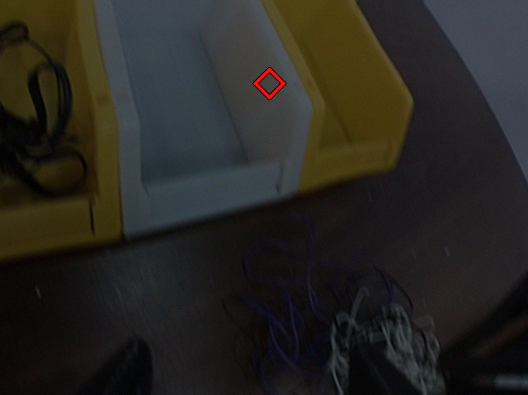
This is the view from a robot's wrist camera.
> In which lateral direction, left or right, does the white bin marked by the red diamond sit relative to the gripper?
right
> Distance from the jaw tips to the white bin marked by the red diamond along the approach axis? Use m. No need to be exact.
about 0.18 meters
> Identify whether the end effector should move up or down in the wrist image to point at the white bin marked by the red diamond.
up
